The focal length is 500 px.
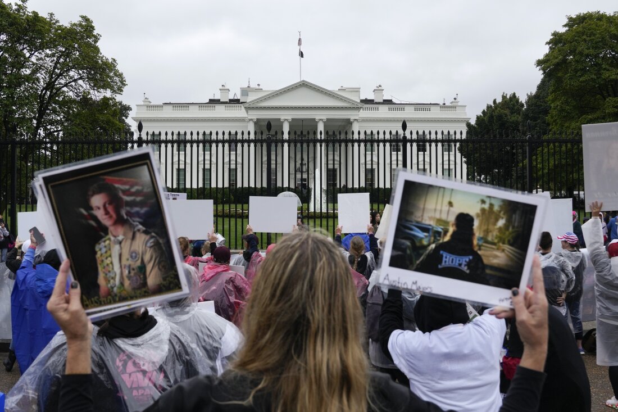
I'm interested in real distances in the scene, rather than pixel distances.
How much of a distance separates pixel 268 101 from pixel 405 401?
149 ft

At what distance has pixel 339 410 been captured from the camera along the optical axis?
1.26 m

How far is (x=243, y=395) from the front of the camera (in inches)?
49.2

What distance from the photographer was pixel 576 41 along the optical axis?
3133 cm

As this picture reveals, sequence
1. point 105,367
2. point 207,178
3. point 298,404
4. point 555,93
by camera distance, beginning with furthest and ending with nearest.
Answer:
1. point 207,178
2. point 555,93
3. point 105,367
4. point 298,404

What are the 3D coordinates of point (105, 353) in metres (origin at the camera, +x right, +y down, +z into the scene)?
(-1.01, 0.73, 2.48)

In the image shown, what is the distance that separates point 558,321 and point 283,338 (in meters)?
1.64

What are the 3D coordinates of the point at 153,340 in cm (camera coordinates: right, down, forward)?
(-80, 69, 258)

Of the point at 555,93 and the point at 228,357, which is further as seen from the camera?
the point at 555,93

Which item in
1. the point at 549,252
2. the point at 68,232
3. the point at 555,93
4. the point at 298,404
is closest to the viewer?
the point at 298,404

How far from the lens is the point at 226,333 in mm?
3180

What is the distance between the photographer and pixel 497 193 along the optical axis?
5.23 ft

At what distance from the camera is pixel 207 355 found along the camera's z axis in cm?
299

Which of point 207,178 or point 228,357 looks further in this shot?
point 207,178

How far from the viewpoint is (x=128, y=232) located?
1.62 meters

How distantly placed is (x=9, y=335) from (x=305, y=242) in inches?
282

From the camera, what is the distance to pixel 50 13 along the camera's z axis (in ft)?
88.5

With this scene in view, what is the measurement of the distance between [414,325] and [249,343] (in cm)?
309

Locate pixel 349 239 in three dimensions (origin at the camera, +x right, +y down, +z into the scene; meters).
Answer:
(0.65, 0.54, 8.08)

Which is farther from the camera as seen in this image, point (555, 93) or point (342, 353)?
point (555, 93)

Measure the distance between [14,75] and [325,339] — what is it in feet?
86.1

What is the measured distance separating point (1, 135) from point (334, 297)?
79.4 ft

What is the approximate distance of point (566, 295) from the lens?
604 cm
